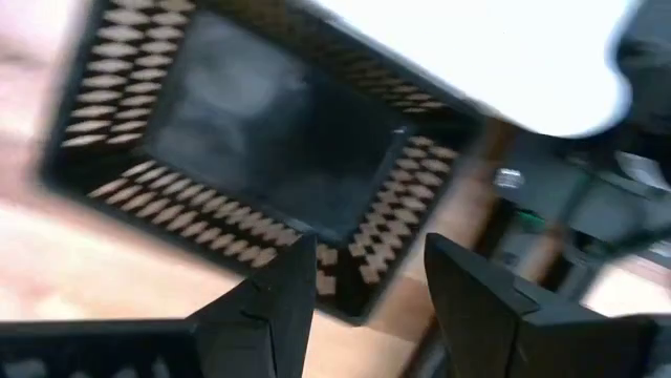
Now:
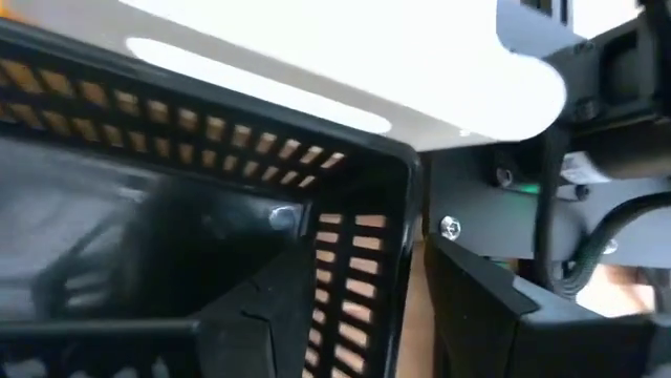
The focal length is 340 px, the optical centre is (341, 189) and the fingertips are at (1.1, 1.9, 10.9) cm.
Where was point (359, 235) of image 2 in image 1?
[438, 159]
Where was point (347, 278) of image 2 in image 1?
[421, 184]
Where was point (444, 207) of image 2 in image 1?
[513, 160]
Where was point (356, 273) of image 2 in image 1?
[427, 183]
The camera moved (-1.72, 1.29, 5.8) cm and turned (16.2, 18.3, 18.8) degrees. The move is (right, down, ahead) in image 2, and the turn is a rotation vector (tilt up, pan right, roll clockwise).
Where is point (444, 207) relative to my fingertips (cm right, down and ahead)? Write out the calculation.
Match in image 1: (513, 160)
Lens distortion: small
Corrected for the turn = (513, 160) rotated by (-16.2, -18.3, -18.8) degrees = (392, 222)
Disparity in x = 392 - 444 = -52 px
Pixels from centre = 392 - 341 = 51 px
Depth = (focal length * move right - pixels from centre * move ahead) / disparity = (340 * (-1.72) - 51 * 5.8) / (-52) = (-584.8 - 295.8) / (-52) = -880.6 / (-52) = 16.9 cm
Right of the camera = (x - centre x) * depth / focal length = (444 - 341) * 16.9 / 340 = 5.1 cm
Down from the camera = (y - centre y) * depth / focal length = (207 - 189) * 16.9 / 340 = 0.9 cm
From the fingertips = (right, down, depth) - fingertips = (5.1, 0.9, 16.9) - (1.1, 1.9, 10.9) = (4.0, -1.0, 6.0) cm
Between the fingers? no
